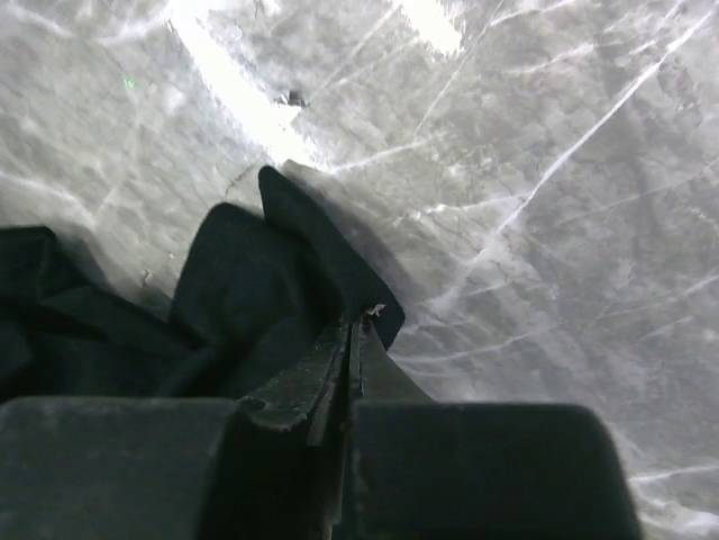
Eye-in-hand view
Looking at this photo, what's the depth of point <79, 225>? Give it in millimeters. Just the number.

204

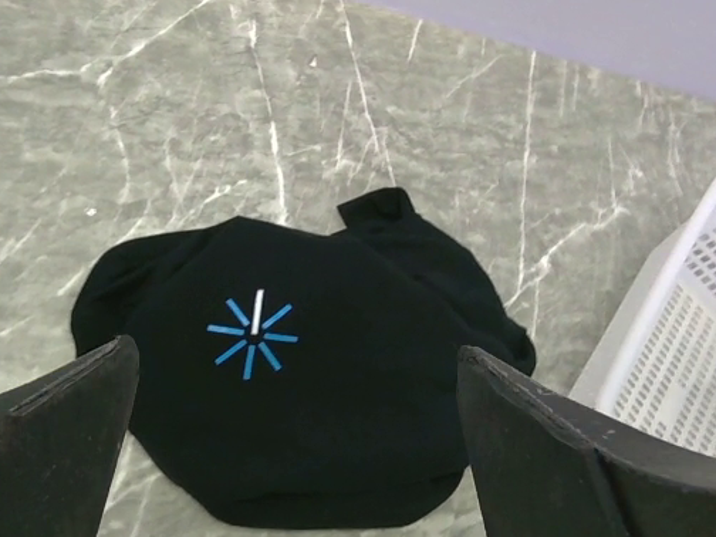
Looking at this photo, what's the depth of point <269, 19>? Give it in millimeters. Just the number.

525

